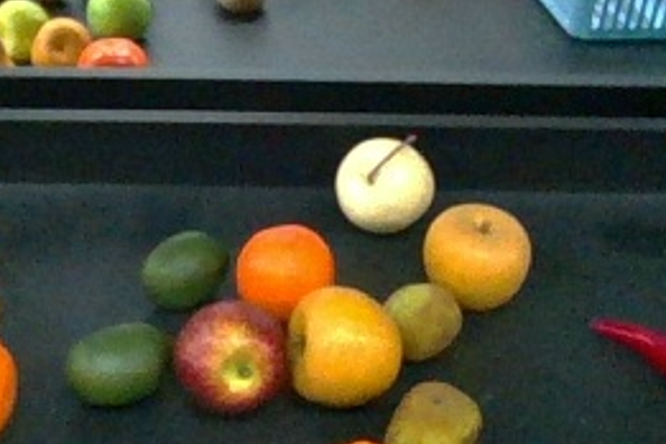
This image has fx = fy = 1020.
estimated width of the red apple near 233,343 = 7.6 centimetres
